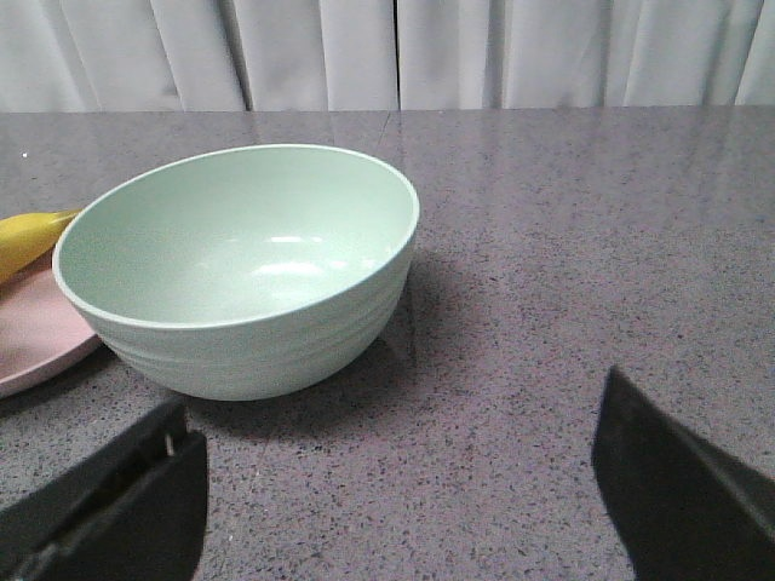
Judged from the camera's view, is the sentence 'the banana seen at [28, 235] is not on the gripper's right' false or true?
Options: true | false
true
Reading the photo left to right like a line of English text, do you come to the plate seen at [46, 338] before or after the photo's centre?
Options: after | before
before
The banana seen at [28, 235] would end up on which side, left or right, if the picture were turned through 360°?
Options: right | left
left
